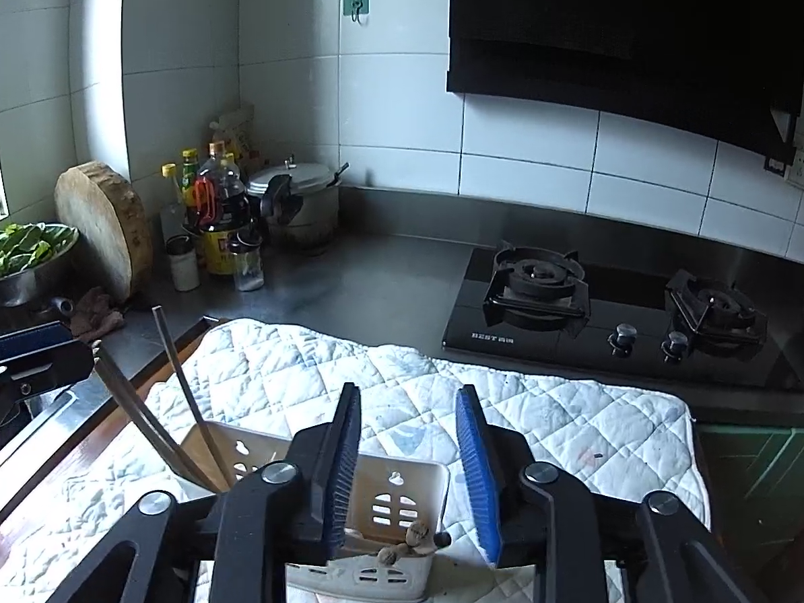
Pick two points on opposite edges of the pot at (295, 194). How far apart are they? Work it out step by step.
True size ≈ 19.9 cm
Opposite edges: (292, 247), (298, 163)
Size in the image = √((298 − 292)² + (247 − 163)²) = 84 px
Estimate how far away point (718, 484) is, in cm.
55.7
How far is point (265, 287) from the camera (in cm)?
81.6
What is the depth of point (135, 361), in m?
0.578
